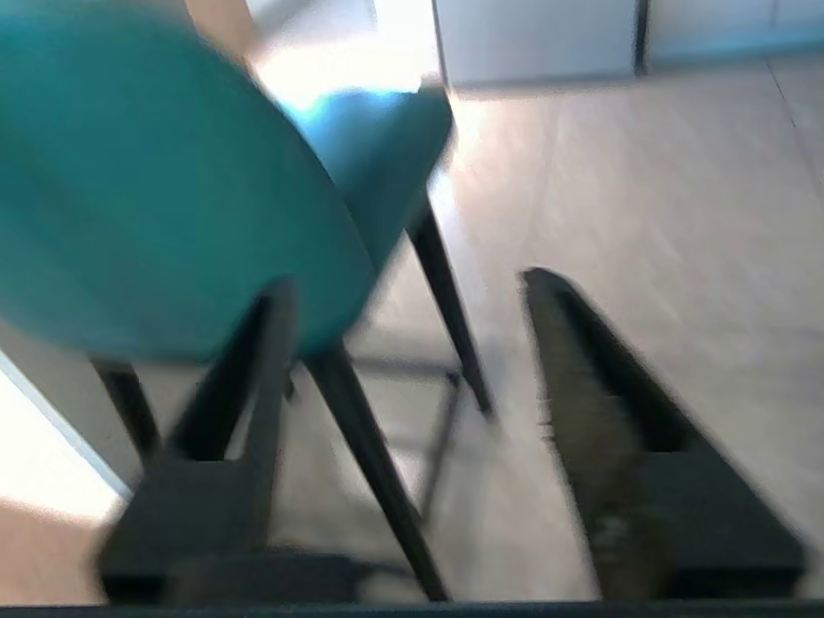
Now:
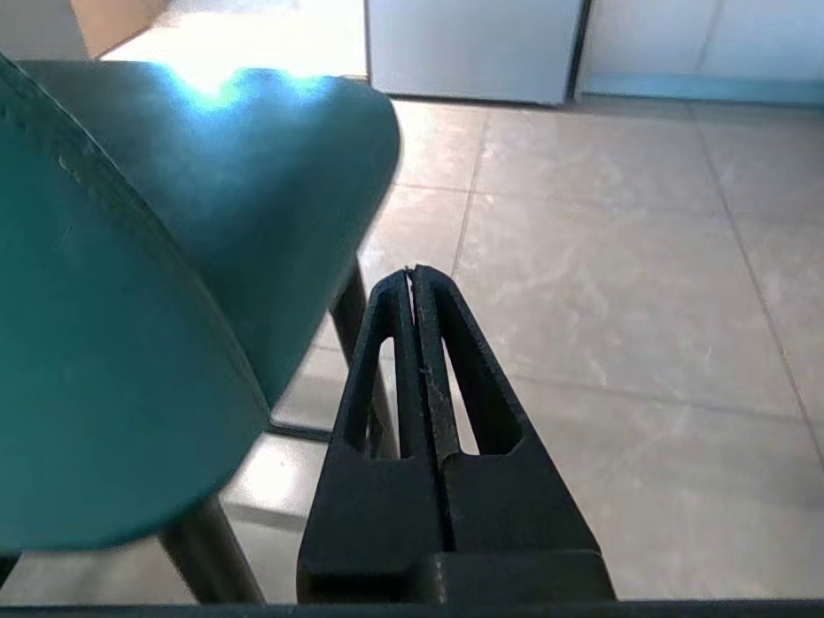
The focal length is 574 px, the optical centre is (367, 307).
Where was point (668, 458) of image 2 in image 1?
[736, 377]
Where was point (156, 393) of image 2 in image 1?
[321, 250]
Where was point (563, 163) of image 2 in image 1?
[635, 130]
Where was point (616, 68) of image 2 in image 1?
[686, 31]
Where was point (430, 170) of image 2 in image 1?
[507, 153]
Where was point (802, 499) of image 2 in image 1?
out of view
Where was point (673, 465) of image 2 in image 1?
[741, 382]
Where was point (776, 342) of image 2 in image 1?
out of view
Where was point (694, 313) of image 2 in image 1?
[765, 252]
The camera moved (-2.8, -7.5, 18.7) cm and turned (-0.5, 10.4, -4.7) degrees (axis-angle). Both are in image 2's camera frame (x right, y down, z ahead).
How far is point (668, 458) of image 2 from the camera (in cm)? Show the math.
In image 1: (736, 377)
Lens distortion: small
Without the rotation = (736, 377) rotated by (0.5, -10.4, 4.7) degrees = (597, 389)
Parallax in x = 597 - 668 = -71 px
Pixels from centre = 597 - 367 = 230 px
Depth = (focal length * move right - pixels from centre * move ahead) / parallax = (574 * (-2.8) - 230 * 18.7) / (-71) = (-1607.2 - 4301) / (-71) = -5908.2 / (-71) = 83.2 cm
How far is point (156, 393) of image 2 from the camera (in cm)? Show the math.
In image 1: (321, 250)
Lens distortion: small
Without the rotation = (321, 250) rotated by (0.5, -10.4, 4.7) degrees = (219, 235)
Parallax in y = 235 - 393 = -158 px
Pixels from centre = 235 - 307 = -72 px
Depth = (focal length * move down - pixels from centre * move ahead) / parallax = (574 * (-7.5) - (-72) * 18.7) / (-158) = (-4305 - (-1346.4)) / (-158) = -2958.6 / (-158) = 18.7 cm
